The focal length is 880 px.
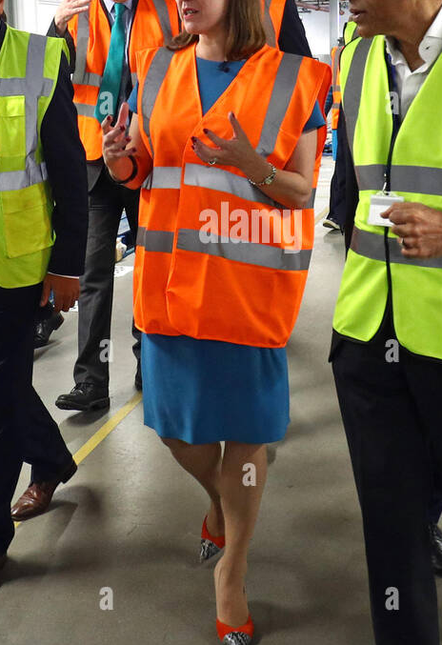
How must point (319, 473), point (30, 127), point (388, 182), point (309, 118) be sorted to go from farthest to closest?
point (319, 473) > point (30, 127) > point (309, 118) > point (388, 182)

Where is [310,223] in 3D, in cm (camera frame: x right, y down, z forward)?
(26, -29, 254)

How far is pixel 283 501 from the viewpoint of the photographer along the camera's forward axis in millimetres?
3708

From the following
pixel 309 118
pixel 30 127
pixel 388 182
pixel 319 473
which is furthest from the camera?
pixel 319 473

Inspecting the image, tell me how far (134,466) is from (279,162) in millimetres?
2043

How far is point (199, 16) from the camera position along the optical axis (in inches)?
93.5

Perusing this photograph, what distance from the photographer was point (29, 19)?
1463 centimetres

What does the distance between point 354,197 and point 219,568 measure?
3.95ft

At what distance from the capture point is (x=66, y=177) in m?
3.09

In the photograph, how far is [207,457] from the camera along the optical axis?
2706mm

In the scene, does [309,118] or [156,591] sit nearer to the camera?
[309,118]

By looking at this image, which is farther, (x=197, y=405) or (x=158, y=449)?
(x=158, y=449)

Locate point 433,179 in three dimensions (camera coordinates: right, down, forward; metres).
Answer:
(0.47, -0.32, 1.92)

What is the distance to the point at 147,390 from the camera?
2.67m

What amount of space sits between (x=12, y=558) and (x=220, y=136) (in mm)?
1818

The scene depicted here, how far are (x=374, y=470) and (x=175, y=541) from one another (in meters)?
1.50

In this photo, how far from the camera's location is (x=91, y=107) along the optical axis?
4291mm

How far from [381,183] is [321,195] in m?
12.4

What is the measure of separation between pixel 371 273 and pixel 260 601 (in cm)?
142

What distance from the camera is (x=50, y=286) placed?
10.2 feet

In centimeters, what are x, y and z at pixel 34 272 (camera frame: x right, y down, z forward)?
(-63, -17, 303)

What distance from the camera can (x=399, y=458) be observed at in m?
2.06

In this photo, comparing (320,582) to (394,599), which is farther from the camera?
(320,582)
